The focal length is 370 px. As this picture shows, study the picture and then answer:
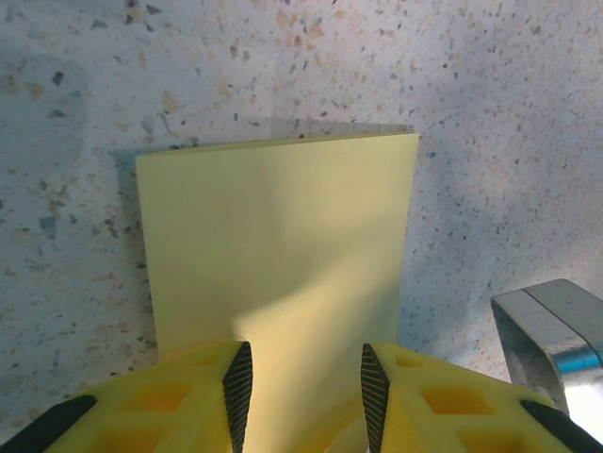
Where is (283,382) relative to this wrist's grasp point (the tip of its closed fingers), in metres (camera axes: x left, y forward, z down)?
(0.007, 0.024, 0.016)

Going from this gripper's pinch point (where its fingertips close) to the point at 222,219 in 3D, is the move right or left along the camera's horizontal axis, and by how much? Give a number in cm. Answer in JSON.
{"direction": "left", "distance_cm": 2.0}

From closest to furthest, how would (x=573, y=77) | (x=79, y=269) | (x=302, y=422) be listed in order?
1. (x=79, y=269)
2. (x=302, y=422)
3. (x=573, y=77)

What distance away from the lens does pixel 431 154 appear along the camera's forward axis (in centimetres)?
14.1

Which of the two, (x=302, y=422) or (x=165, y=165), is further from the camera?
(x=302, y=422)

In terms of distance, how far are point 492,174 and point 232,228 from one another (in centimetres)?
14.0

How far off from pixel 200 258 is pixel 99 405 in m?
0.037

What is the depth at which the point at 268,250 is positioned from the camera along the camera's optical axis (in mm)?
101

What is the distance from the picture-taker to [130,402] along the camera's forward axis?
0.207 ft

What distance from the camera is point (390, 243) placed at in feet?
0.444

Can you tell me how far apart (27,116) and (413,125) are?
0.365 ft

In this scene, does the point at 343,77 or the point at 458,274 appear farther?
the point at 458,274

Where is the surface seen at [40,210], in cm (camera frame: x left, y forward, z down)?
(4.9, 6.8, -0.3)

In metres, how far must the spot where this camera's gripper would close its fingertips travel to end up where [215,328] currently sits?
0.025

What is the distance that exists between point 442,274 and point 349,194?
0.079 m

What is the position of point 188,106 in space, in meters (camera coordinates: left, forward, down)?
(0.025, 0.081, -0.026)

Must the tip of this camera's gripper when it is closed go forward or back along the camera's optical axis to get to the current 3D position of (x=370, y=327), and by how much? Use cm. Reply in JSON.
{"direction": "forward", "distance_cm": 4.7}

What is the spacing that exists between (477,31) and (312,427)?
0.162 meters

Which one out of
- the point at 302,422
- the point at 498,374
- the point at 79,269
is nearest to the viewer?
the point at 79,269

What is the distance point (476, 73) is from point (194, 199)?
128 mm

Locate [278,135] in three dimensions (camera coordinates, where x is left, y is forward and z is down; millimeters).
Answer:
(6, 97, -24)

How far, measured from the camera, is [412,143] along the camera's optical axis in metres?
0.131

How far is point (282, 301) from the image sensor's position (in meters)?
0.108

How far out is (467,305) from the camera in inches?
7.56

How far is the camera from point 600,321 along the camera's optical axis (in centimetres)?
9.0

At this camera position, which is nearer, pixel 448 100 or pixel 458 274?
pixel 448 100

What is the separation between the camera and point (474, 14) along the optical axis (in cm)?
13.8
